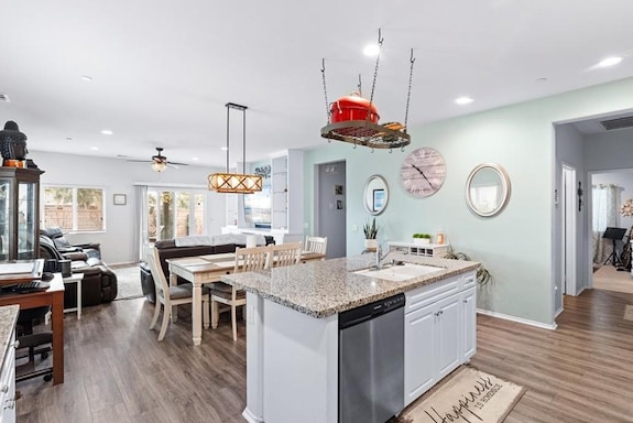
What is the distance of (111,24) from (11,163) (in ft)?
8.00

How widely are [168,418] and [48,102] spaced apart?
12.5 ft

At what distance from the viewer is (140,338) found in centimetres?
356

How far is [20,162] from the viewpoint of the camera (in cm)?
368

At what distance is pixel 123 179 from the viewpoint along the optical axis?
844cm

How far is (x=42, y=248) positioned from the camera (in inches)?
171

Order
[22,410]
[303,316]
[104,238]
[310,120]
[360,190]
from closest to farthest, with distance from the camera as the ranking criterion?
[303,316] < [22,410] < [310,120] < [360,190] < [104,238]

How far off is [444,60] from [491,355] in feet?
8.81

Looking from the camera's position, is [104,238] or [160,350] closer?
[160,350]

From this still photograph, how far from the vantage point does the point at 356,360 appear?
5.80 ft

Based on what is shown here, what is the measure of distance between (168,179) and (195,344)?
6807 mm

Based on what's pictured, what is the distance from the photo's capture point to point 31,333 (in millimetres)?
3277

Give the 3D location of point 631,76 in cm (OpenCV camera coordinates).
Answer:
(304, -130, 311)

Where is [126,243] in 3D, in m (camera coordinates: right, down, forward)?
(-4.79, 0.82, 8.45)

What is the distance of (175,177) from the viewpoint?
9.29m

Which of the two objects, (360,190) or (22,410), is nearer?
(22,410)

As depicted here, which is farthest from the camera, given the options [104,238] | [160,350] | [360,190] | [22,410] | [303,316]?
[104,238]

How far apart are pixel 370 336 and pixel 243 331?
2322 millimetres

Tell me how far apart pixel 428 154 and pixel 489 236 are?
55.7 inches

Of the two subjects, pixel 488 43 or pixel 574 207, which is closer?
pixel 488 43

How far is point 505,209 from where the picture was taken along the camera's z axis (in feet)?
13.1

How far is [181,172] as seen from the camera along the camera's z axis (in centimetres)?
938

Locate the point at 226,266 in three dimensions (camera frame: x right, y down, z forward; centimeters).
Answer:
(-99, 60, 366)
